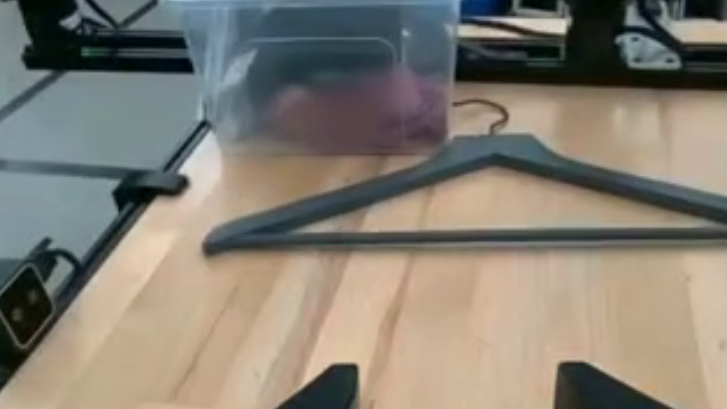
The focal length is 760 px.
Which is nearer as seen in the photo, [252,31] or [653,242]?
[653,242]

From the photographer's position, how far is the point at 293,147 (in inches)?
27.84

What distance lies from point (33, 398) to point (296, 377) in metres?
0.164

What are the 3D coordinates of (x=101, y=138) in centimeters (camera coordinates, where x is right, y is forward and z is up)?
(-106.4, 308.2, 26.3)

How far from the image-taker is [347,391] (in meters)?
0.093

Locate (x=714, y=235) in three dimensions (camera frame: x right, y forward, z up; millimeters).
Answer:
(258, 542, -23)

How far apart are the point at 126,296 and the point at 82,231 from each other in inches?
81.23

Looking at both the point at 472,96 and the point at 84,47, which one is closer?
the point at 472,96

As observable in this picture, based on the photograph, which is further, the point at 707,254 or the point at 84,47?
the point at 84,47

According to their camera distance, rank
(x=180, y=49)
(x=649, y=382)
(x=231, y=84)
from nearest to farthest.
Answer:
(x=649, y=382)
(x=231, y=84)
(x=180, y=49)

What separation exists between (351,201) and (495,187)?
122 millimetres

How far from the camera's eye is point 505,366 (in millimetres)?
451

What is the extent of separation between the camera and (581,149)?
0.674 m

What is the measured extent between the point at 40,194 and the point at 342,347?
2.516 m

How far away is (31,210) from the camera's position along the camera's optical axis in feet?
8.586

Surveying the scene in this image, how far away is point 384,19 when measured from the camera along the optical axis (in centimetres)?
60.8

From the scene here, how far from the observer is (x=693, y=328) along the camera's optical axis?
46.5 cm

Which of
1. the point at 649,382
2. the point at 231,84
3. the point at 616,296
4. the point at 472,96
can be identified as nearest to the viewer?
the point at 649,382

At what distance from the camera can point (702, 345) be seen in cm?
45.2

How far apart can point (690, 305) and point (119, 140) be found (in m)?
2.844

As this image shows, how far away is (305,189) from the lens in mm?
651

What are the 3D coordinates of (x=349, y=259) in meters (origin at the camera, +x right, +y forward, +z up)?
(-0.010, 0.559, -0.042)

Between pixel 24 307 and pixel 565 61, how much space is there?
0.567 meters
